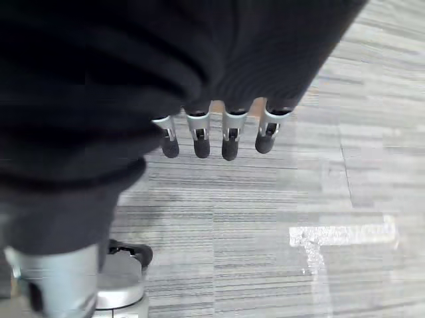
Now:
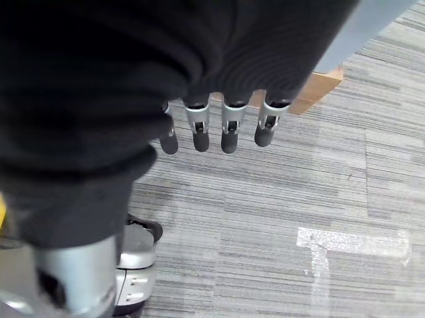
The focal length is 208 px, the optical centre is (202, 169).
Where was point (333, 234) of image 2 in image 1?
[323, 229]
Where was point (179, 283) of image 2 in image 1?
[177, 306]
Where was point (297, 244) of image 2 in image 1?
[291, 244]
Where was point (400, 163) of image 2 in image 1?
[374, 151]
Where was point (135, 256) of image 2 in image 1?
[122, 291]
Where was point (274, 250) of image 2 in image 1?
[269, 254]
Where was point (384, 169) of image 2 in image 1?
[361, 159]
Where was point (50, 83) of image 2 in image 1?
on the gripper
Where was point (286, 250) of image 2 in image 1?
[281, 251]
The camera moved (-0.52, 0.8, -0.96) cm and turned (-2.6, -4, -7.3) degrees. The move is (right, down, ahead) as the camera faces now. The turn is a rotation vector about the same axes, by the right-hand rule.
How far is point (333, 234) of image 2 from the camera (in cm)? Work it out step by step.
Same point in image 1: (323, 229)
Lens distortion: small
With the camera's turn undone = (323, 229) rotated by (2.6, 4, 7.3) degrees = (333, 237)
Shift in y = 237 - 234 = 3 px, too small to triangulate
Depth: about 61.1 cm
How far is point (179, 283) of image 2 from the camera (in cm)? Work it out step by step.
Same point in image 1: (177, 306)
Lens distortion: small
With the camera's turn undone = (177, 306) rotated by (2.6, 4, 7.3) degrees = (176, 289)
Shift in y = 289 - 283 = 6 px, too small to triangulate
Depth: about 55.7 cm
